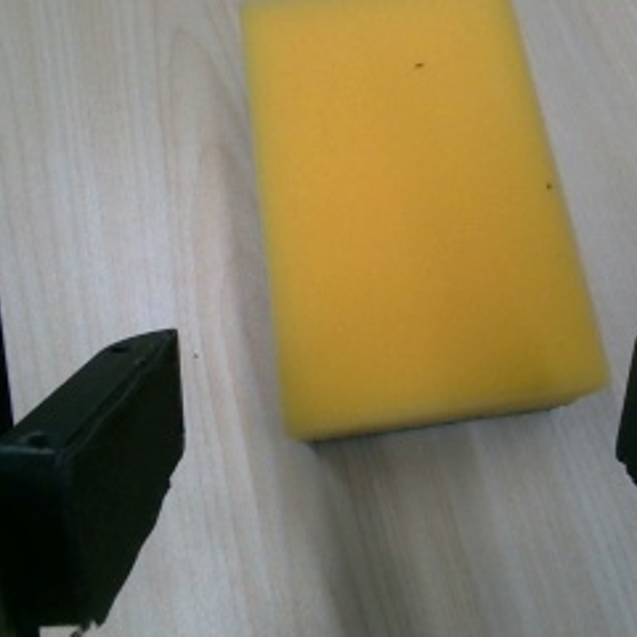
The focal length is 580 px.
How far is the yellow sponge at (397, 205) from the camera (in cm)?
13.2
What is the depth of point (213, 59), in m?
0.183
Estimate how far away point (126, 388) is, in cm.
7.5
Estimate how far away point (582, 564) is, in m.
0.144
